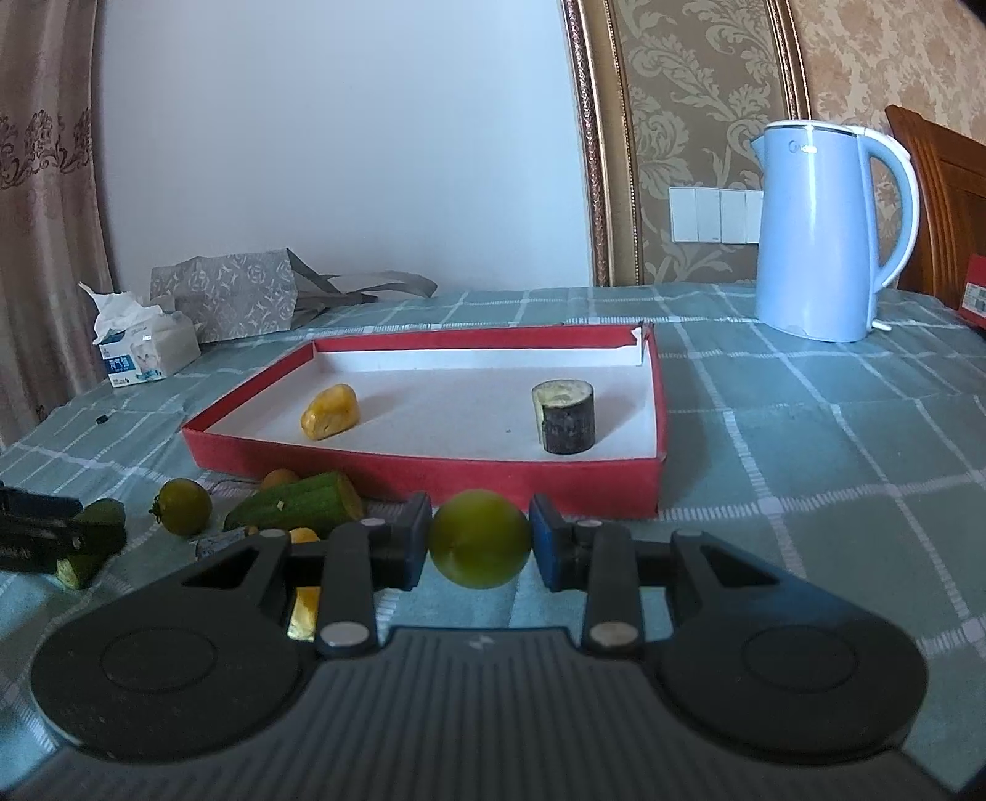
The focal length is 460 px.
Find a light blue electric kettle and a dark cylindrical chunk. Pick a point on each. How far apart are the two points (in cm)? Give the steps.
Light blue electric kettle: at (819, 271), depth: about 36.8 cm
Dark cylindrical chunk: at (562, 404), depth: about 25.3 cm
Gap in the image plane: about 33.4 cm
Depth gap = 36.8 - 25.3 = 11.5 cm
Straight-line distance = sqrt(gap in the image plane^2 + depth gap^2) = sqrt(33.4^2 + 11.5^2) = 35.3 cm
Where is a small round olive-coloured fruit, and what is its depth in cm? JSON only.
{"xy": [480, 535], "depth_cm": 12.1}
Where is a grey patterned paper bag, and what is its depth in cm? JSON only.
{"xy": [238, 296], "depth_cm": 60.1}
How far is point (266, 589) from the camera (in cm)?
6.6
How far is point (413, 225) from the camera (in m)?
0.83
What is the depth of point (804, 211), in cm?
36.3
